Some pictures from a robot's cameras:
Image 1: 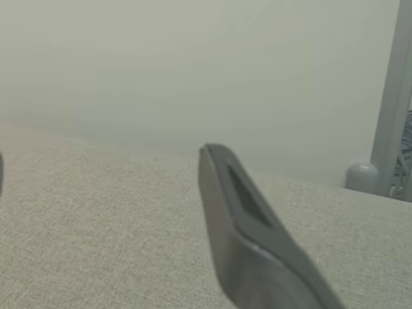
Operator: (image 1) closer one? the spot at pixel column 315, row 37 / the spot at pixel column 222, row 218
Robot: the spot at pixel column 222, row 218
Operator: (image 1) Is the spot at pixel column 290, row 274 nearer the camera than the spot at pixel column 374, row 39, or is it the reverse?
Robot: the spot at pixel column 290, row 274
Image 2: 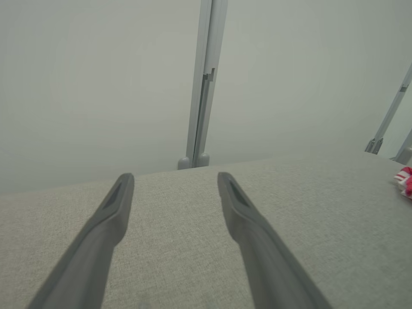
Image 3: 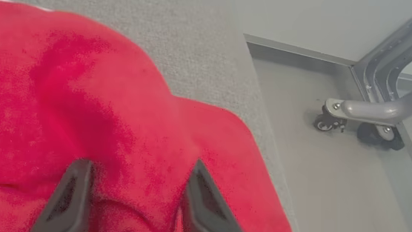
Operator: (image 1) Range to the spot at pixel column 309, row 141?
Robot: roughly 75.4 centimetres
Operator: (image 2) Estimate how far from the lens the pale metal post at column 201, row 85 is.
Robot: roughly 60.4 centimetres
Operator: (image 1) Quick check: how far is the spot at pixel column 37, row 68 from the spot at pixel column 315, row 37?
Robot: roughly 45.0 centimetres
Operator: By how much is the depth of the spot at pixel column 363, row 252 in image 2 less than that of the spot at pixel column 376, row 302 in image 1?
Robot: 11.0 centimetres
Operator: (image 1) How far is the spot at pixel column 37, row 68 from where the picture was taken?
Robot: roughly 80.7 centimetres
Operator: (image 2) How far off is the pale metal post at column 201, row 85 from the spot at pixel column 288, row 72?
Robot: roughly 30.9 centimetres
